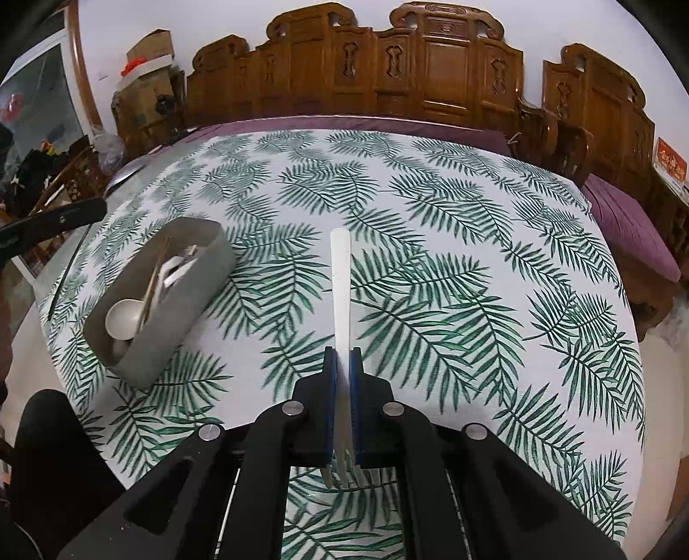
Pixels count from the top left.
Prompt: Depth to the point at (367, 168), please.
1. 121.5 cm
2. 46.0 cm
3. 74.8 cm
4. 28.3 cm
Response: 2

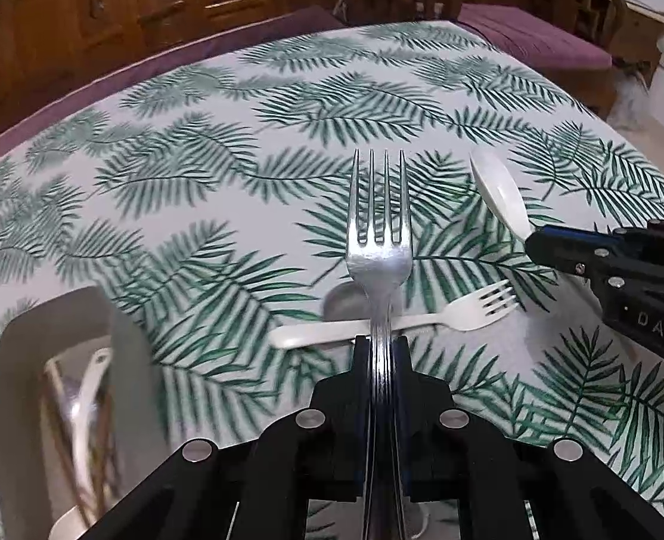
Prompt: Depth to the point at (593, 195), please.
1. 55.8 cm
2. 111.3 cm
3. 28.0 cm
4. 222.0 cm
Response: 3

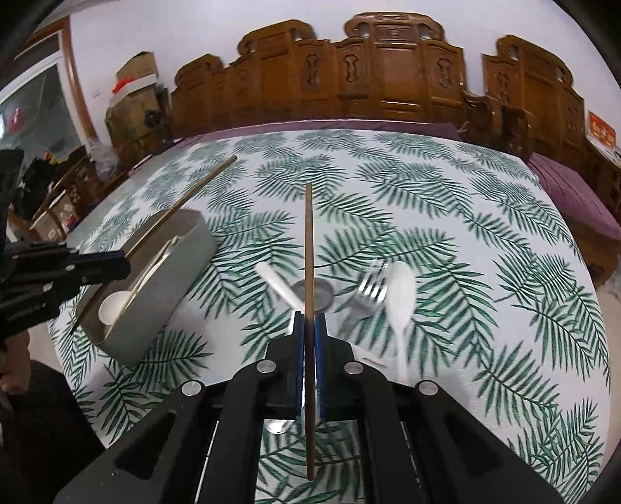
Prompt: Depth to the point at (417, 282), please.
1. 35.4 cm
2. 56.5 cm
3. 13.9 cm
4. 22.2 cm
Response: 4

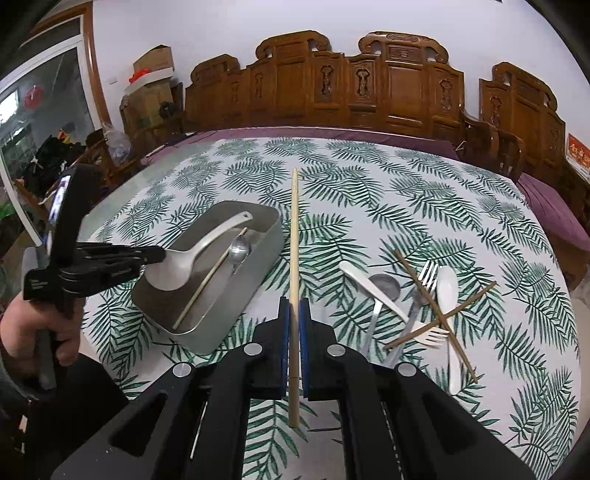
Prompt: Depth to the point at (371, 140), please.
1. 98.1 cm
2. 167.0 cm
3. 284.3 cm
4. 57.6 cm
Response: 1

